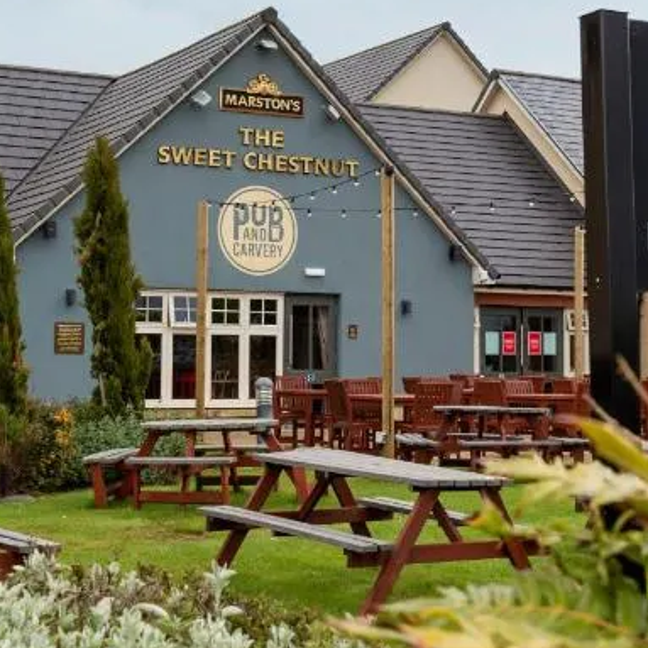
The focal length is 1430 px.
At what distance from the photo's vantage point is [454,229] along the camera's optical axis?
24.3m

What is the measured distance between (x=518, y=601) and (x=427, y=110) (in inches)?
1080

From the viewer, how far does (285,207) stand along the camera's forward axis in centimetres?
2316

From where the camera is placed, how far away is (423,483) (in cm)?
747

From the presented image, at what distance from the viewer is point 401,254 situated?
24.0 meters

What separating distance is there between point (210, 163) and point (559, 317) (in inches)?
297

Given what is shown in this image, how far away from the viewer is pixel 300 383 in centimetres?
1990

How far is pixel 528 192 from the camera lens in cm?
2807

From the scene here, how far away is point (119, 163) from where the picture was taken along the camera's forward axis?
21.8 metres

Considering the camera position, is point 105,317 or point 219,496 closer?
point 219,496

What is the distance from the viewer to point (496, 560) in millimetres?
10244

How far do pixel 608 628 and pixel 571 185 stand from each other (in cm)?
2701

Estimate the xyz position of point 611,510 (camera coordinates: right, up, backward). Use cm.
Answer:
(72, -46, -363)

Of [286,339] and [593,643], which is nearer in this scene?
[593,643]

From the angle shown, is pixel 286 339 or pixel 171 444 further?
pixel 286 339

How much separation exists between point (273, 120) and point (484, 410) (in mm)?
9565

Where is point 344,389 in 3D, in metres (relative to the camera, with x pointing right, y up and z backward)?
(0.24, -0.79, -17.27)

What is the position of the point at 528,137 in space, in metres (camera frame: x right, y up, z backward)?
(4.21, 3.84, -29.56)

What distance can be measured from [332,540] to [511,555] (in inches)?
51.1

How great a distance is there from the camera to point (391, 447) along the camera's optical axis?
15.7 meters

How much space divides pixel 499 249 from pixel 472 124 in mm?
4424

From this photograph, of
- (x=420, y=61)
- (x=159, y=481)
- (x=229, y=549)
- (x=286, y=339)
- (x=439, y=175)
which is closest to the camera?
(x=229, y=549)

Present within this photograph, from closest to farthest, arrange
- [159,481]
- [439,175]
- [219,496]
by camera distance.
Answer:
1. [219,496]
2. [159,481]
3. [439,175]
